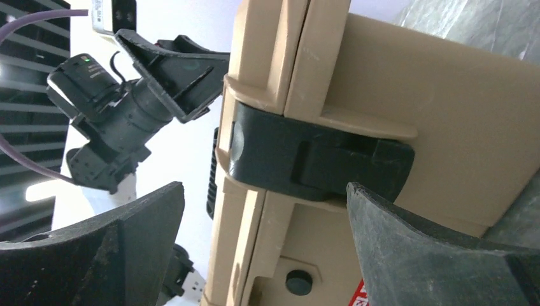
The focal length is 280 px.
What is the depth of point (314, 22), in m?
0.140
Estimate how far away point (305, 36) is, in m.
0.140
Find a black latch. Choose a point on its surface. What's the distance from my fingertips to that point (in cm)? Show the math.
Where the fingertips would meet: at (264, 186), depth ≈ 14.9 cm
Black latch: at (298, 159), depth ≈ 16.4 cm
Ahead = object depth - fingertip depth = 16.4 - 14.9 = 1.5 cm
Right of the fingertips ≈ 2.0 cm
Down from the fingertips ≈ -1.4 cm
Straight-line distance = sqrt(ahead^2 + right^2 + down^2) = sqrt(1.5^2 + 2.0^2 + (-1.4)^2) = 2.9 cm
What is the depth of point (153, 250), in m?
0.110
